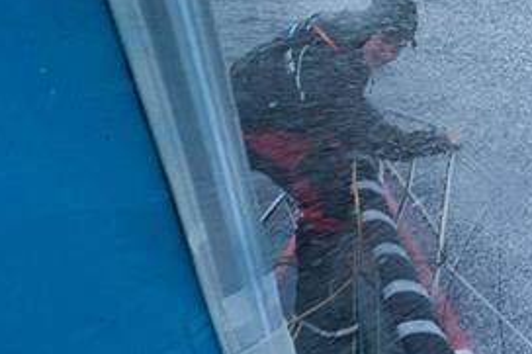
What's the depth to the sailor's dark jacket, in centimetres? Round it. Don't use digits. Two hundred eighty-six centimetres.
